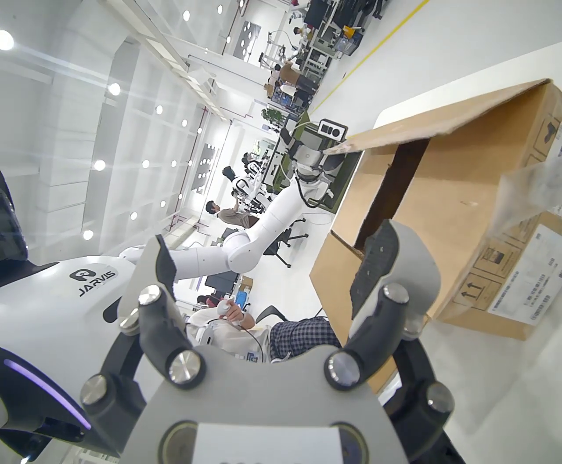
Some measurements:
* **camera depth of the cardboard box near <461, 212>:** 19.5 centimeters
* **point <283, 135> distance from lens:** 44.4 centimeters
* **farther object (point <219, 129> | point <82, 265>):** point <219, 129>
* **point <245, 111> depth value:** 641.9 centimeters
* **line length the cardboard box near <461, 212> to point <245, 111>:** 720.3 centimeters
